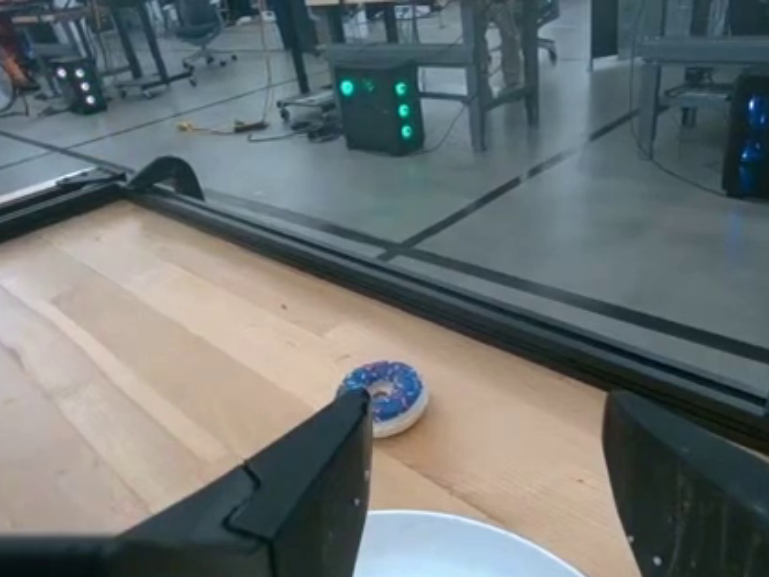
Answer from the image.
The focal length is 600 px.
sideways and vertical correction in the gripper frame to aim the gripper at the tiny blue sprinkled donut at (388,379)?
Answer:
It's 3 cm left and 8 cm down in the gripper's frame.
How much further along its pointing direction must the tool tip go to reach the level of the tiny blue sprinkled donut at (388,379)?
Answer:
Estimated 19 cm.
